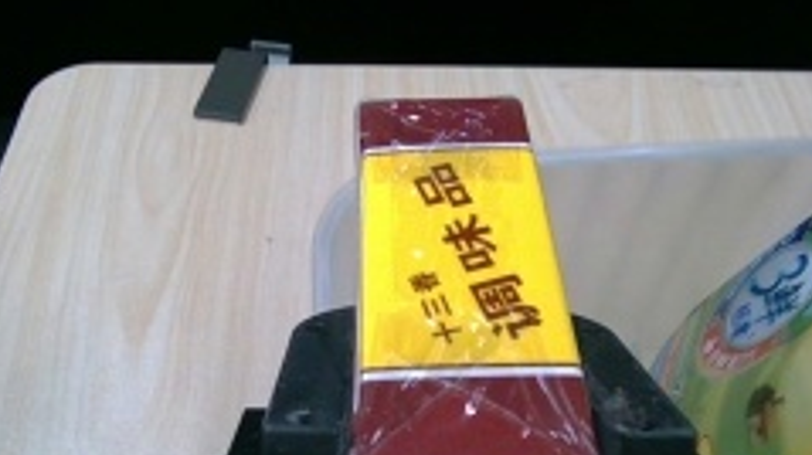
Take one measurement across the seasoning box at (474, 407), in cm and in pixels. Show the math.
Actual size ≈ 2.4 cm
Edge pixels: (353, 411), (588, 404)
Size in the image = √((588 − 353)² + (411 − 404)²) = 235 px
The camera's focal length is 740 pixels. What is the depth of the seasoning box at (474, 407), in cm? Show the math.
Distance = focal length × actual size / size in the image = 740 × 2.4 / 235 = 7.6 cm
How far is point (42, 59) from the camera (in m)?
0.884
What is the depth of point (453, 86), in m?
0.326
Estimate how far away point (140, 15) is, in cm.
81.9
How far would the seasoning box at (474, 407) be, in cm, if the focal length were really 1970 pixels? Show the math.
Distance = focal length × actual size / size in the image = 1970 × 2.4 / 235 = 20.1 cm
